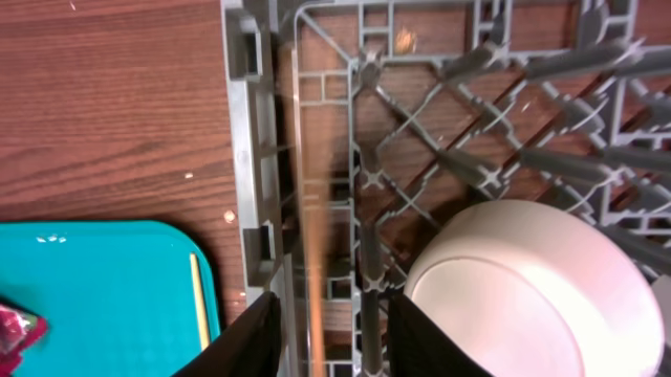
<question>Which lateral direction decreases the gripper's distance from the teal tray at (96,275)?
(A) right
(B) left</question>
<answer>B</answer>
<question>left or right: the white bowl at (525,284) position relative to gripper in the image?
(A) right
(B) left</question>
<answer>A</answer>
<question>The white bowl at (525,284) is the target. Does the teal tray at (96,275) need to go farther from the camera or closer to it to reach it? Choose one.
(A) closer
(B) farther</question>
<answer>A</answer>
